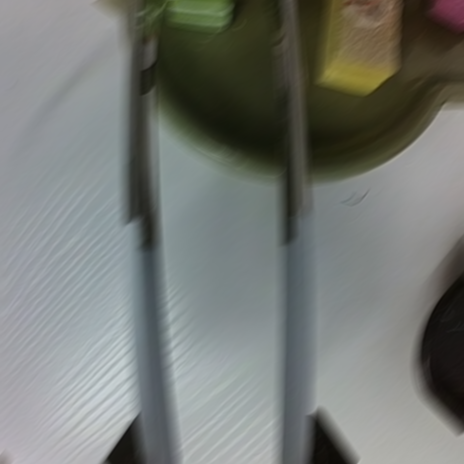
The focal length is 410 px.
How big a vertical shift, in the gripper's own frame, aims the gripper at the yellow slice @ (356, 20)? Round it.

0.10 meters up

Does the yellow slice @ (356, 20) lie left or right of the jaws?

Right

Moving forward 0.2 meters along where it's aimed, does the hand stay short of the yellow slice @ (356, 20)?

No

